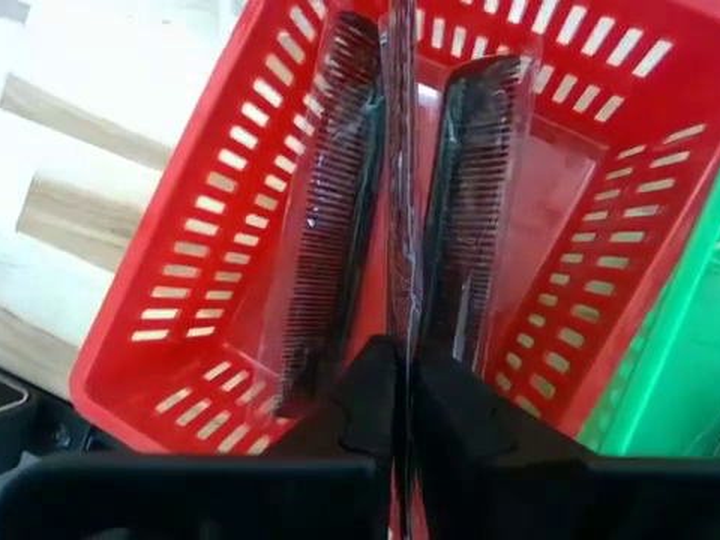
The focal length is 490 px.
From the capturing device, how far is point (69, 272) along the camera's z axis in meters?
0.190

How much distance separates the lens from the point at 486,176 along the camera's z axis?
138 millimetres

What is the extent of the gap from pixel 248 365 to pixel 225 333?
0.045 ft

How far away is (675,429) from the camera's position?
153 millimetres

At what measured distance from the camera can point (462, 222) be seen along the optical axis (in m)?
0.141

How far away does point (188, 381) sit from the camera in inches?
5.90

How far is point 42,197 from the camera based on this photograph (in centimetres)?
19.1

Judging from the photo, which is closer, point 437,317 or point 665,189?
point 665,189

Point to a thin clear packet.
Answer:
(398,180)

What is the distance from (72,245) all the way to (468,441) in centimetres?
18.3

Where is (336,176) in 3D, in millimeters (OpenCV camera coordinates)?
(-7, -29, 149)

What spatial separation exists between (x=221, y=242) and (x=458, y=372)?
0.296ft

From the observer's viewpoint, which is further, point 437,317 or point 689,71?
point 437,317

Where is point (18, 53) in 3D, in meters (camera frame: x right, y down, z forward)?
(-0.137, -0.087, 0.193)

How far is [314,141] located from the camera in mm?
144

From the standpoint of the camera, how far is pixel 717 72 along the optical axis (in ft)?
0.350

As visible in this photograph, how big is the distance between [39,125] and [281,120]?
4.54 inches

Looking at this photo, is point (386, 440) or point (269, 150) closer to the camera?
point (386, 440)
